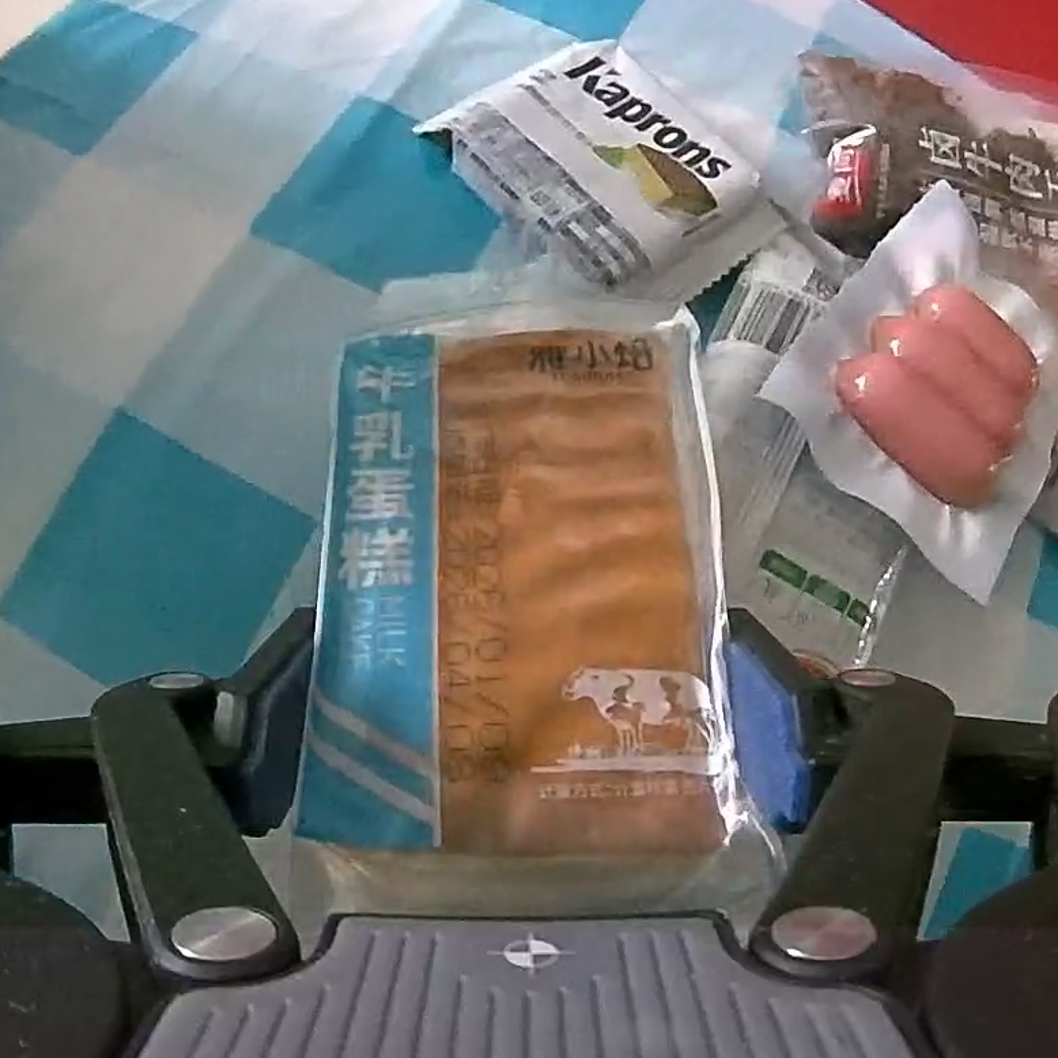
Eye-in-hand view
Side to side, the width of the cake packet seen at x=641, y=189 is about three inches.
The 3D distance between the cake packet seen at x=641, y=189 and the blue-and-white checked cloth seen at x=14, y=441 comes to six inches.
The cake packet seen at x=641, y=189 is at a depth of ten inches.
